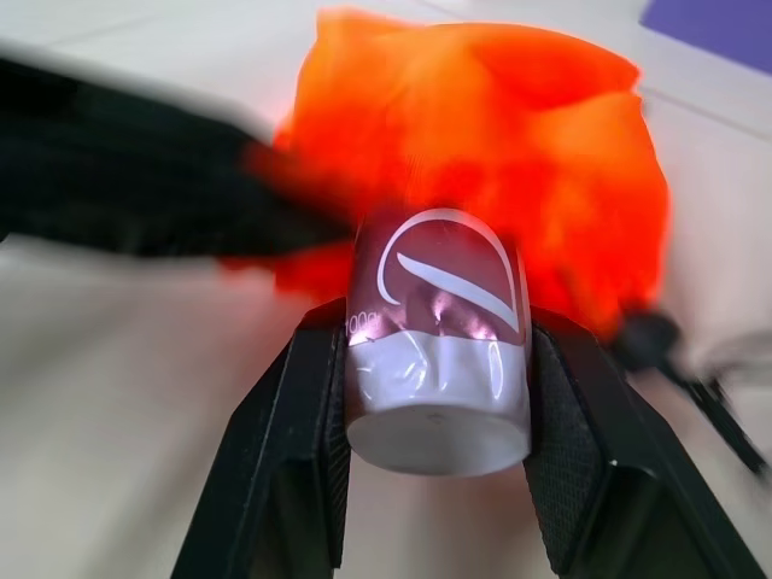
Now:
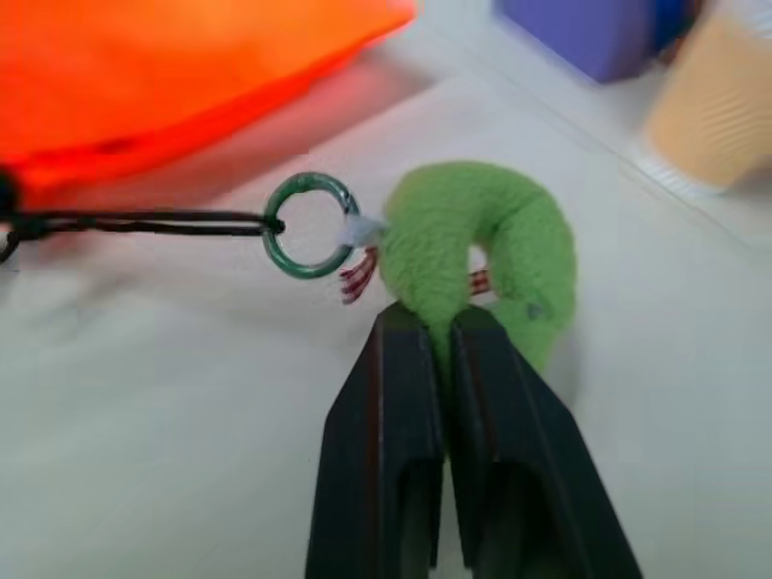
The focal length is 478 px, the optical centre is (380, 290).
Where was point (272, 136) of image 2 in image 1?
hidden
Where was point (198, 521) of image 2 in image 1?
out of view
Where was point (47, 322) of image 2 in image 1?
hidden
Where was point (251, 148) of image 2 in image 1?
hidden
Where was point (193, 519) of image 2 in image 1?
out of view
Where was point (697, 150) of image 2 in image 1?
out of view
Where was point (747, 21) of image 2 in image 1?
out of view
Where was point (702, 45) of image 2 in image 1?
out of view
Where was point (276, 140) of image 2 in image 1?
hidden
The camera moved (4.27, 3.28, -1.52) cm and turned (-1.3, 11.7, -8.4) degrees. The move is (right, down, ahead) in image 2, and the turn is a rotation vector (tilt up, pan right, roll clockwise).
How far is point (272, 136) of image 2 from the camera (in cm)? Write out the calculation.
Match in image 1: hidden, so can't triangulate
Depth by eye ≈ 19.7 cm
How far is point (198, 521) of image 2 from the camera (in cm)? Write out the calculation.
Match in image 1: out of view, so can't triangulate
Depth by eye ≈ 10.4 cm
